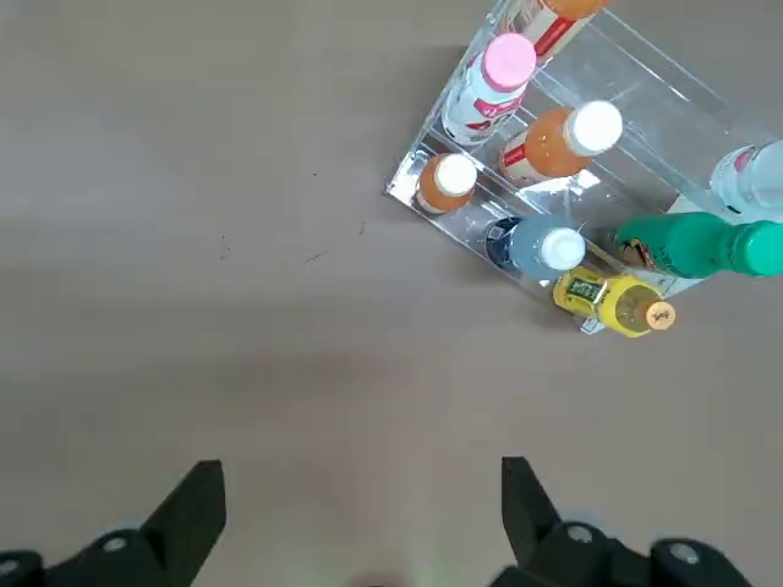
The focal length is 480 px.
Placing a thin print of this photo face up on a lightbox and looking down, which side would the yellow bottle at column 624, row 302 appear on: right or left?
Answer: Right
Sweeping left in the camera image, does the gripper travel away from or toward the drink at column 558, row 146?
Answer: Away from
